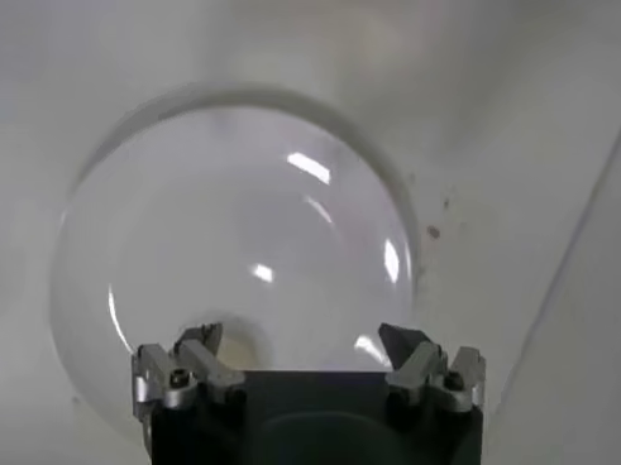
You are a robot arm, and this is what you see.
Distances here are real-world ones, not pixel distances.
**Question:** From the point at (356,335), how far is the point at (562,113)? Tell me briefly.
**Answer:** Around 30.2 cm.

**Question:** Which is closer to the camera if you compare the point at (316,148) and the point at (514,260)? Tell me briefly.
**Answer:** The point at (316,148) is closest.

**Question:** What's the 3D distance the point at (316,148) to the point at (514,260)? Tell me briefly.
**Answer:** Somewhere around 24.2 cm.

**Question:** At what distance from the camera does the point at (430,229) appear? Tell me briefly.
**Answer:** That's 41.6 cm.

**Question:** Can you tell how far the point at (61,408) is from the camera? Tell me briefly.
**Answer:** 36.4 cm, roughly.

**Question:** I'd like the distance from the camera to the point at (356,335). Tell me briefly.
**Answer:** The camera is 41.4 cm from the point at (356,335).

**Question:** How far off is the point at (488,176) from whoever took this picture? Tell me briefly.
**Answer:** Approximately 42.1 cm.

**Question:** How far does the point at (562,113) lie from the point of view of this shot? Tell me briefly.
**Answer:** It's 42.8 cm away.

